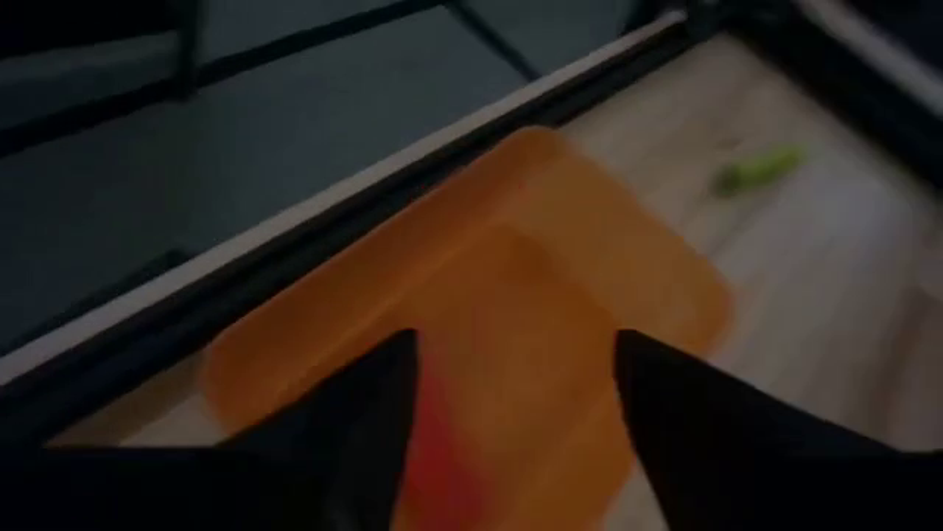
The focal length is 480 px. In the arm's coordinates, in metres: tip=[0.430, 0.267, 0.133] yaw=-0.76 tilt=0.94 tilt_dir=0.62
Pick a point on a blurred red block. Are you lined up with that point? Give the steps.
Blurred red block: at (438, 460)
Going straight down, the gripper lands at: (431, 459)
Error right in the picture ≈ 0.004 m
Error up in the picture ≈ -0.001 m
Picture right, in the arm's axes = (cos(yaw), sin(yaw)) = (cos(-0.76), sin(-0.76)) = (0.725, -0.689)
Picture up, in the arm's axes = (-sin(yaw), cos(yaw)) = (0.689, 0.725)
Move = error right · picture right + error up · picture up = 0.004 · (0.725, -0.689) + (-0.001) · (0.689, 0.725) = (0.002, -0.003) m
Goal = tip + move = (0.430, 0.267) + (0.002, -0.003) = (0.432, 0.264) m
Length of the move = √(0.002² + (-0.003)²) = 0.004 m
Lined up (within 0.02 m)? 0.004 < 0.02, so yes
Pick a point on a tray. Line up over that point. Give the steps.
Tray: at (590, 297)
Going straight down, the gripper lands at: (431, 459)
Error right in the picture ≈ 0.083 m
Error up in the picture ≈ 0.087 m
Picture right, in the arm's axes = (cos(yaw), sin(yaw)) = (cos(-0.76), sin(-0.76)) = (0.725, -0.689)
Picture up, in the arm's axes = (-sin(yaw), cos(yaw)) = (0.689, 0.725)
Move = error right · picture right + error up · picture up = 0.083 · (0.725, -0.689) + 0.087 · (0.689, 0.725) = (0.120, 0.006) m
Goal = tip + move = (0.430, 0.267) + (0.120, 0.006) = (0.550, 0.273) m
Length of the move = √(0.120² + 0.006²) = 0.120 m
Lined up already (within 0.02 m)? 0.120 ≥ 0.02, so no
